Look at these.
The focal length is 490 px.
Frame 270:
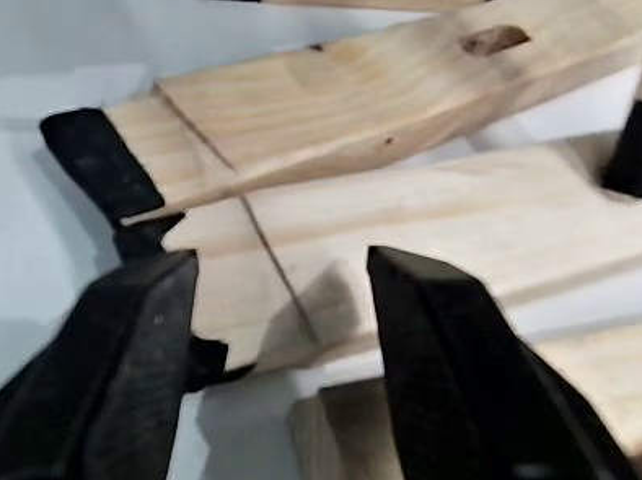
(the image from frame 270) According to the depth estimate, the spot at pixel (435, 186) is 14.2cm from the camera.
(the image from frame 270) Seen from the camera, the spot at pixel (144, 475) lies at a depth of 6.6cm.
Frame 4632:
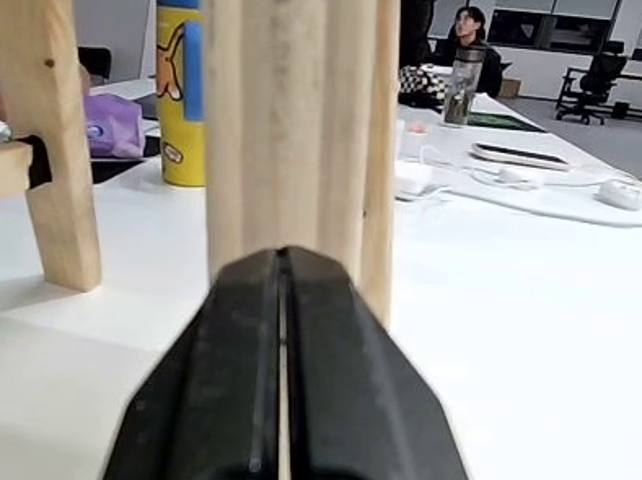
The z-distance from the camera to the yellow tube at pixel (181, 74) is 52.7cm.
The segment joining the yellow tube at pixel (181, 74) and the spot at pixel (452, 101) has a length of 89.4cm.
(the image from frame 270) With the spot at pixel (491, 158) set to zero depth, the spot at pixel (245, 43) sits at 2.7cm.
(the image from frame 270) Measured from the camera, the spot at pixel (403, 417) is 8.0cm away.
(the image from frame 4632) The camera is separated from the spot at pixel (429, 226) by 56.6cm.
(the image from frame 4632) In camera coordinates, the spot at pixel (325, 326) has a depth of 6.8cm.
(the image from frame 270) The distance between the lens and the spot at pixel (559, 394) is 6.4cm.
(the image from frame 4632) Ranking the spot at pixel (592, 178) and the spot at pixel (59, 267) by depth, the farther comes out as the spot at pixel (592, 178).
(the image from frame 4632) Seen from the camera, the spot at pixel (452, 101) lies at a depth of 127.1cm.
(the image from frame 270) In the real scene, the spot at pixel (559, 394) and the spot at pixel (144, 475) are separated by 5.5cm, point to point.
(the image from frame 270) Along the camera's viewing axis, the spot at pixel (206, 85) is 14.0cm out.
